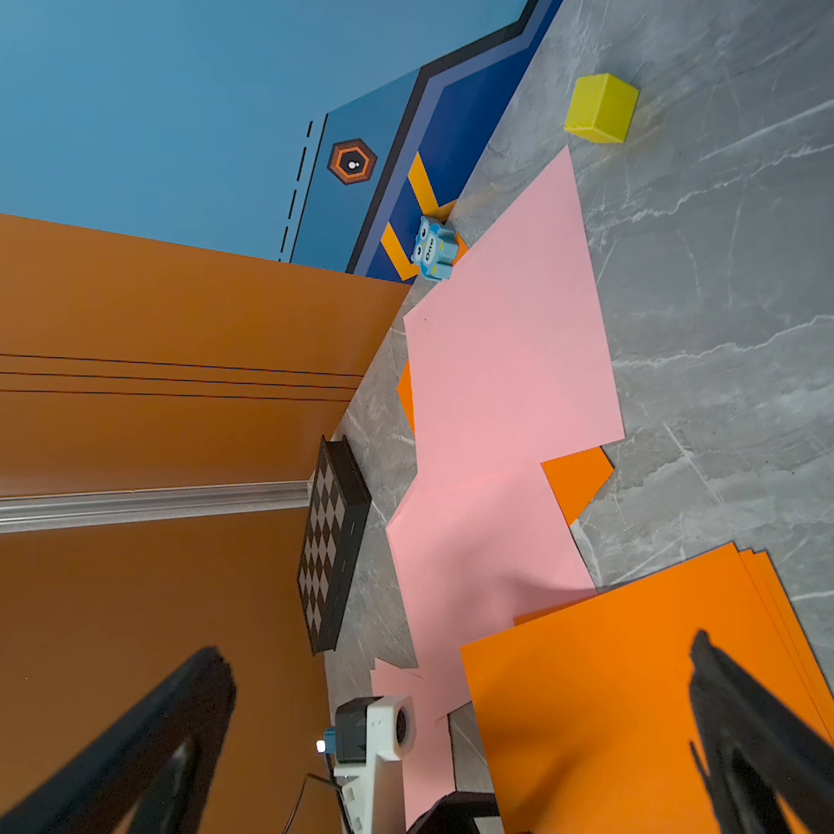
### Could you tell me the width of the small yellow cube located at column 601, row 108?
0.039 m.

